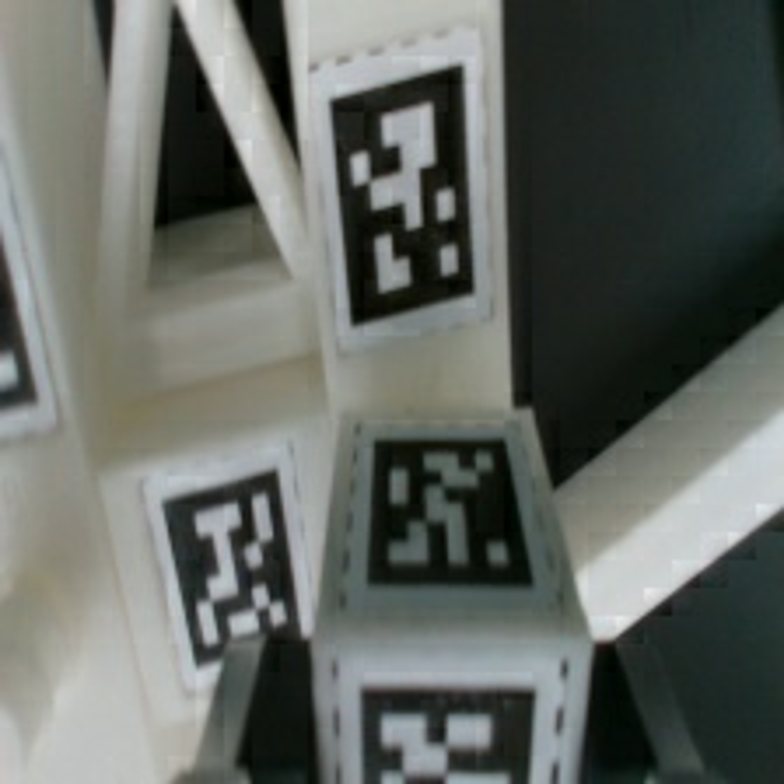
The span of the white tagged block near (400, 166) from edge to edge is 3 centimeters.
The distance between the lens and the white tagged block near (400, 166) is 11 centimeters.
